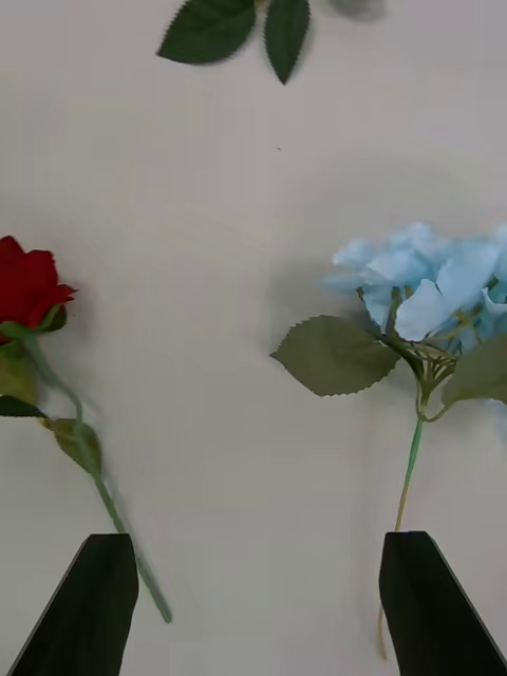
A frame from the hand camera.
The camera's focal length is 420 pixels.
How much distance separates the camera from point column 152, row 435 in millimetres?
322
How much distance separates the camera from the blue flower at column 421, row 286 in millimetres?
208
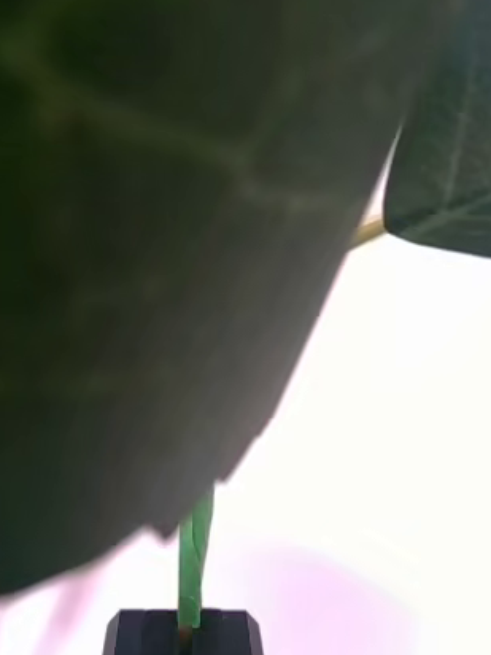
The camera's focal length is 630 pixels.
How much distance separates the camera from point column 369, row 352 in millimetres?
335
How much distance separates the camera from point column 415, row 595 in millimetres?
314
